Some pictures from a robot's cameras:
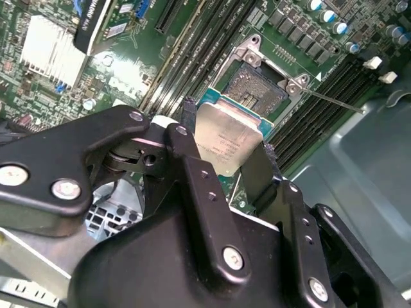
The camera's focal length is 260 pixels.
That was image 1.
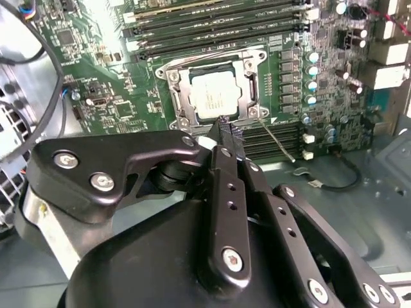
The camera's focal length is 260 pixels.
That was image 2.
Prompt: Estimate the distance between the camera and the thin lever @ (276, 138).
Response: approximately 10.7 in

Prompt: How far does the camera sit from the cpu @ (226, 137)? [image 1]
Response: approximately 5.8 in

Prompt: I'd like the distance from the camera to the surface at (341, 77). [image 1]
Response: approximately 8.6 in

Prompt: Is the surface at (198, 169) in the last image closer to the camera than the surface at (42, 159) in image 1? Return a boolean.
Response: false

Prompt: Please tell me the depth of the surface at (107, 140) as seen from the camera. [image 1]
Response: approximately 3.3 in

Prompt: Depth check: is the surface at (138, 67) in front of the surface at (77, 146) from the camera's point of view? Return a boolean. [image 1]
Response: false

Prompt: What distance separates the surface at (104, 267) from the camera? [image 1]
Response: approximately 2.1 in

